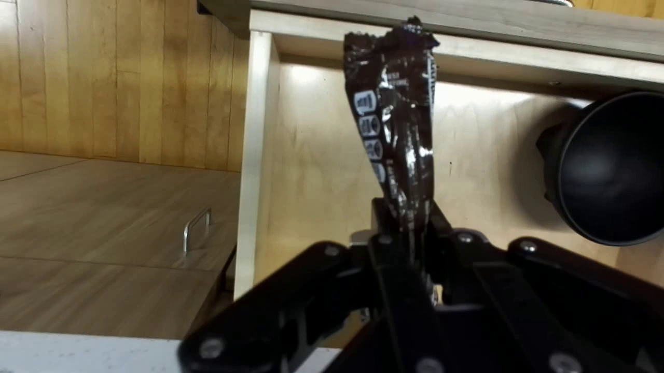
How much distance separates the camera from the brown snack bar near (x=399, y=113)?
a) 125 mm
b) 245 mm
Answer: a
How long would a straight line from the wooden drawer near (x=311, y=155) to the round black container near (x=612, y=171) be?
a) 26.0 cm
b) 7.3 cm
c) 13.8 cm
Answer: a
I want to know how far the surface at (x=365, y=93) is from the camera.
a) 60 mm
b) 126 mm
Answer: b
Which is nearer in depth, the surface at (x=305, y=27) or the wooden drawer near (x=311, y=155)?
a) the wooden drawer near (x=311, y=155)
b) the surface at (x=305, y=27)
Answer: b
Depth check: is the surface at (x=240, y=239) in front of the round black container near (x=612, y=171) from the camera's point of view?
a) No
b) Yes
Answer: b
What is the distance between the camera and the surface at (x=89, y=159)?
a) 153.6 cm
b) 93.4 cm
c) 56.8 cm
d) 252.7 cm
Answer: b
